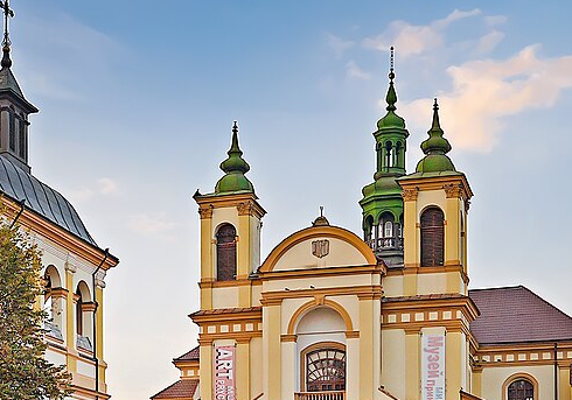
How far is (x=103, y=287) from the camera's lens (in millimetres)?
45433

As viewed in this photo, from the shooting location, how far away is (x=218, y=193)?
58.2m

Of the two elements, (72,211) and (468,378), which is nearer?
(72,211)

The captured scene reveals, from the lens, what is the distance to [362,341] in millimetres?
54094

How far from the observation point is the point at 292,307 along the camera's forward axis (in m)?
55.5

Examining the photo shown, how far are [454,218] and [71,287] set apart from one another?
1837cm

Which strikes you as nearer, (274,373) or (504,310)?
(274,373)

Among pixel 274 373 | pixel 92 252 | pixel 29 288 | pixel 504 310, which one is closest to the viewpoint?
pixel 29 288

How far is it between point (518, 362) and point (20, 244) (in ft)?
117

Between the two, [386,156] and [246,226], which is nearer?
[246,226]

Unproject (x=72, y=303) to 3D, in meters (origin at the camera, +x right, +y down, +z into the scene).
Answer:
(-7.01, 3.42, 42.83)

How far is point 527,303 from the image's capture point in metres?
66.6

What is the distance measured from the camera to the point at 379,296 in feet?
179

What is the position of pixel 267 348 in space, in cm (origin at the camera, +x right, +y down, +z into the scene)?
(-76, 627, 5522)

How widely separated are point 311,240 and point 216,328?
18.9ft

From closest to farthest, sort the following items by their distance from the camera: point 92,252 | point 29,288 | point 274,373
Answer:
1. point 29,288
2. point 92,252
3. point 274,373

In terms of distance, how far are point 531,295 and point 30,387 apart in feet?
132

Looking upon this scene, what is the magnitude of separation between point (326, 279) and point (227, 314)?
4823 mm

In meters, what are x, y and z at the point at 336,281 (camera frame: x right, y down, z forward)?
(2.13, 3.44, 55.09)

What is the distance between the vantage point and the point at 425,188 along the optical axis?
181ft

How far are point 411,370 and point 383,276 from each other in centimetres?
409

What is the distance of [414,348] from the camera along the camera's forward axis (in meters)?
54.3

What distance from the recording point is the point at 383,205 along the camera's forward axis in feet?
218
